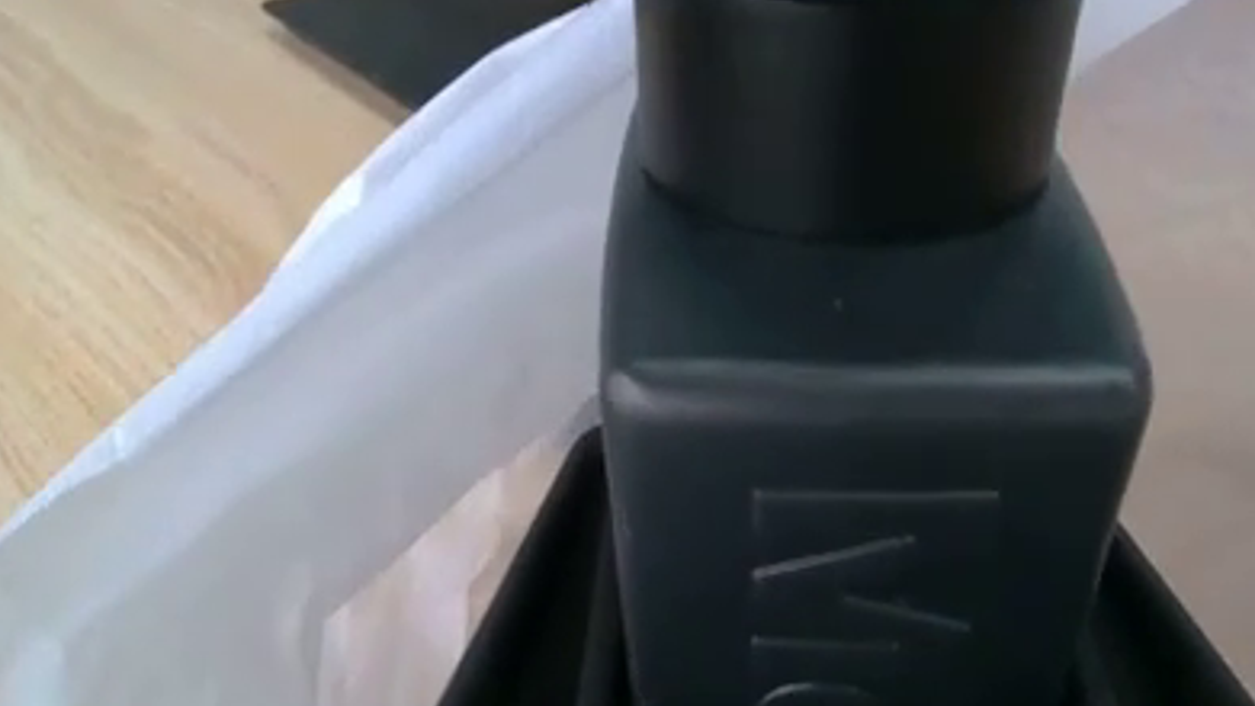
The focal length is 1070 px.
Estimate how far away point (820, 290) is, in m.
0.067
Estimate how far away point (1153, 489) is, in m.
0.171
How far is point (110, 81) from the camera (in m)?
0.378
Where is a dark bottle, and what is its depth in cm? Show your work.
Position in the image: (874, 389)
Edges: (611, 466), (1128, 466)
Apparent size = 1128 - 611 = 517 px
True size ≈ 3.2 cm
Distance = focal length * true size / apparent size = 1070 * 3.2 / 517 = 6.6 cm
